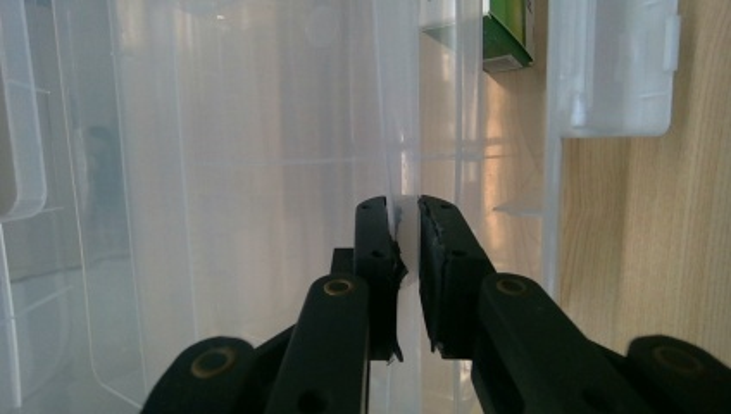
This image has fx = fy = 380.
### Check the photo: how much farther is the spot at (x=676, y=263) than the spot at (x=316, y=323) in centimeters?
12.5

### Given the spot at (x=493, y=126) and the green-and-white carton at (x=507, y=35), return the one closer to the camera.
green-and-white carton at (x=507, y=35)

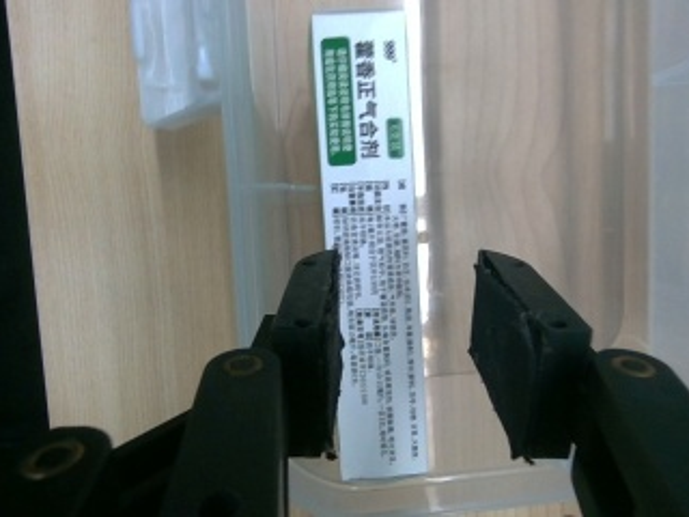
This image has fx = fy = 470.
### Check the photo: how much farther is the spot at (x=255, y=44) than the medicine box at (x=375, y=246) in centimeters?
8.5

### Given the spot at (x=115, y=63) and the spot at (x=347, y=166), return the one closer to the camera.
spot at (x=347, y=166)

